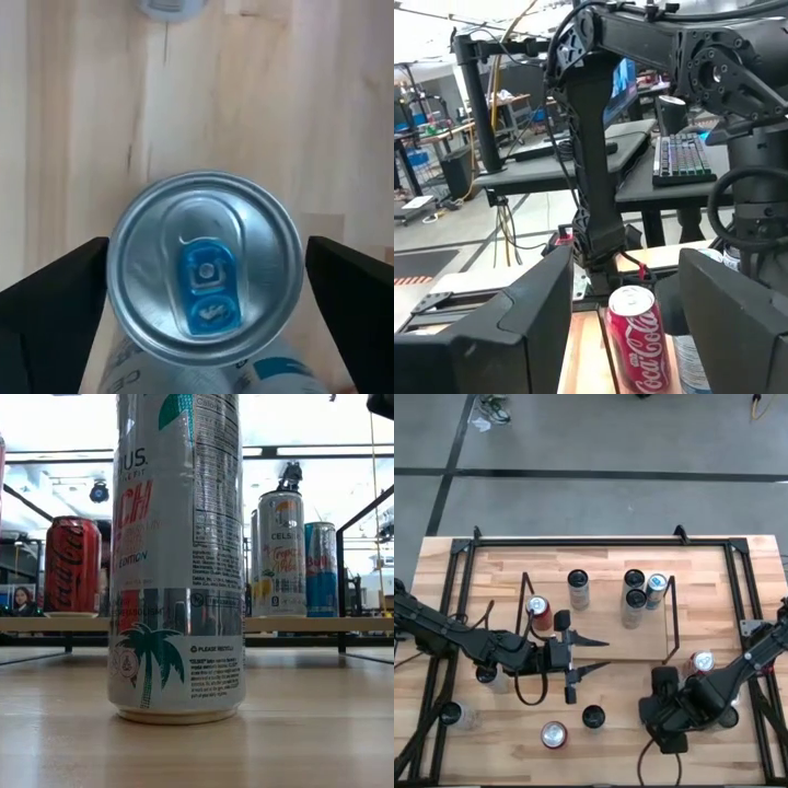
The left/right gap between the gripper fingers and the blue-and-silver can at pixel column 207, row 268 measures 0.4 centimeters to the left.
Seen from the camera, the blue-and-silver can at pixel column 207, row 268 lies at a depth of 9.8 centimeters.
